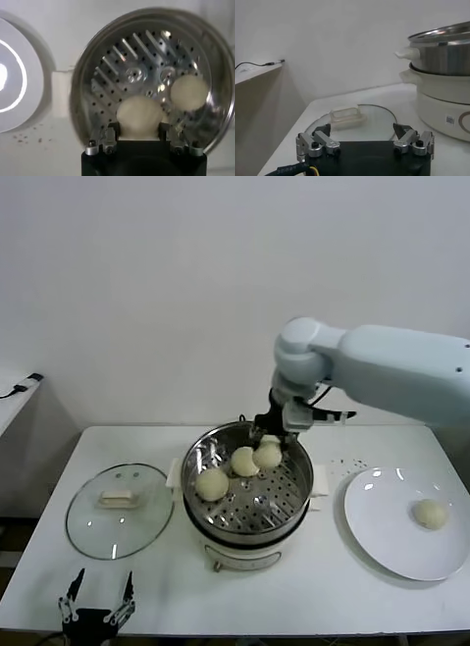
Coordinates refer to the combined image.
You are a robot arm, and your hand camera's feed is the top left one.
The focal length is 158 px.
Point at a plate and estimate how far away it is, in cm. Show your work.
Position in the image: (0, 79)
Opposite edges: (9, 24), (9, 129)
Span in the image = 129 - 24 = 105 px
Real span: about 28.6 cm
Depth = focal length * real span / span in the image = 158 * 28.6 / 105 = 43.0 cm
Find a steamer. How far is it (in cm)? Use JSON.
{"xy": [153, 76], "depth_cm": 32.8}
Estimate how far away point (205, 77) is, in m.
0.345
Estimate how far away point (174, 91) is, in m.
0.315
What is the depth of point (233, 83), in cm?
28.5
